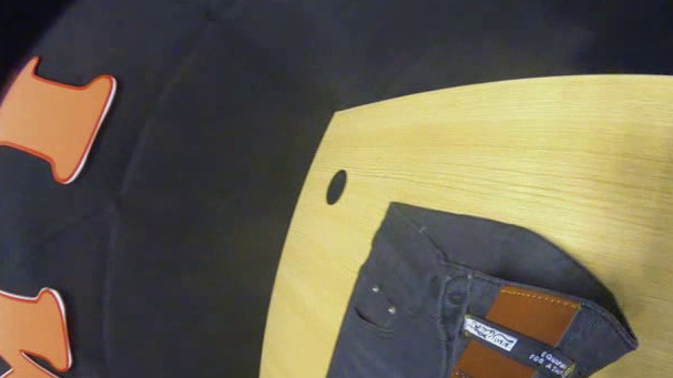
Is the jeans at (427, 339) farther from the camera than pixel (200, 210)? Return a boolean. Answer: False
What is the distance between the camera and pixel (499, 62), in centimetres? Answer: 61.0 cm.
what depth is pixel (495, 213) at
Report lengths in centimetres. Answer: 23.9 cm.
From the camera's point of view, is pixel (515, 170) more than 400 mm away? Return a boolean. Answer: False
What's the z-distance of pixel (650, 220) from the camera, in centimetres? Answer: 13.8 cm.
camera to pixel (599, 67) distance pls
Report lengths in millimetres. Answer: 578 mm.
